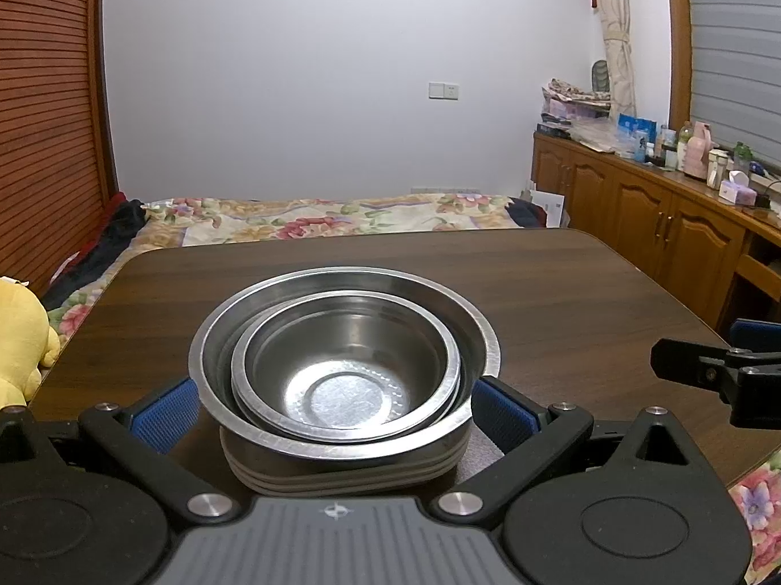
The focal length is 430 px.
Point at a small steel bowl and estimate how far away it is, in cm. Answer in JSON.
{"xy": [332, 366], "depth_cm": 29.0}
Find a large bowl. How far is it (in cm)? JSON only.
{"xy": [215, 340], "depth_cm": 25.6}
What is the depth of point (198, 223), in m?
1.390
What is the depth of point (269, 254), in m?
0.536
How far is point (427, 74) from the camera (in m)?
2.098
